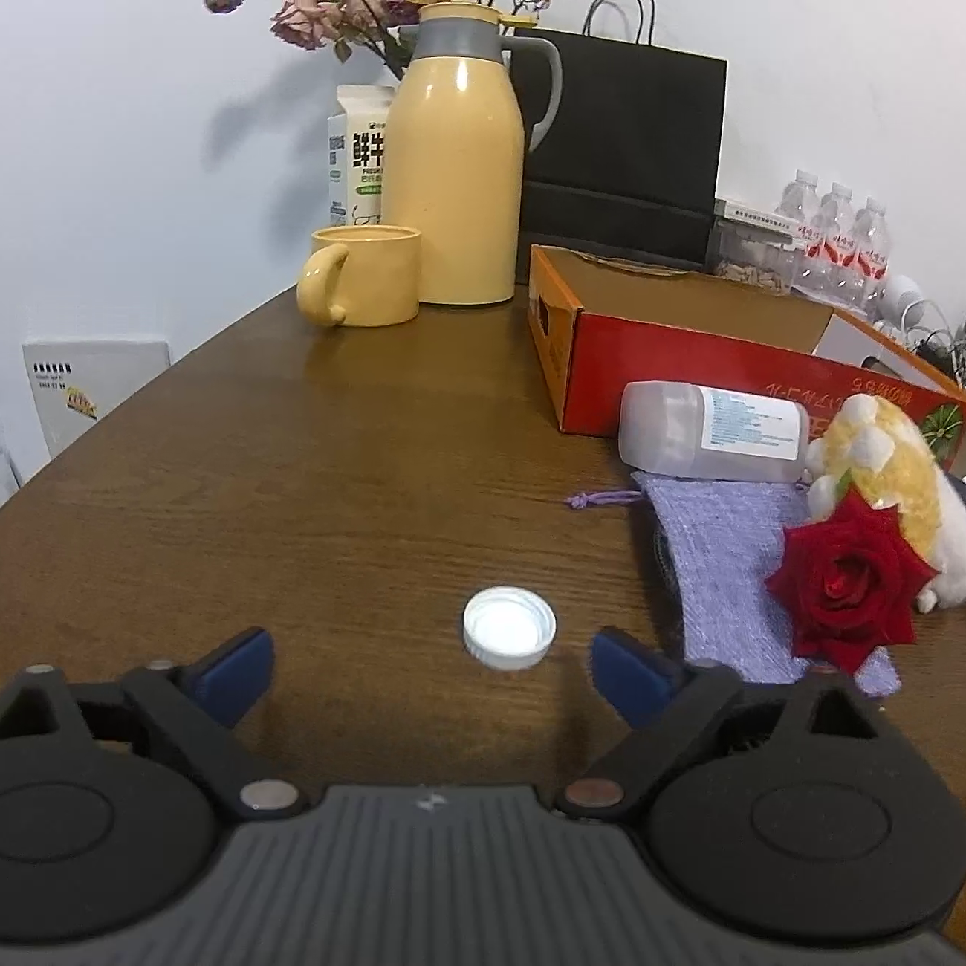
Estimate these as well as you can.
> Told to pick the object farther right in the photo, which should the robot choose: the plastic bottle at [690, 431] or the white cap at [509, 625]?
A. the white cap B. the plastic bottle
B
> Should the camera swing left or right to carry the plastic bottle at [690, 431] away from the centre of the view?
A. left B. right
A
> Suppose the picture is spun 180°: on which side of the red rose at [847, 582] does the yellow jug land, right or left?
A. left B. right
B
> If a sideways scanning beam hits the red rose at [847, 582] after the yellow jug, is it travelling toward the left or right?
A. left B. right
B
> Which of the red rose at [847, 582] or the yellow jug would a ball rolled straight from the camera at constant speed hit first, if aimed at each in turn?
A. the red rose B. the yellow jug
A
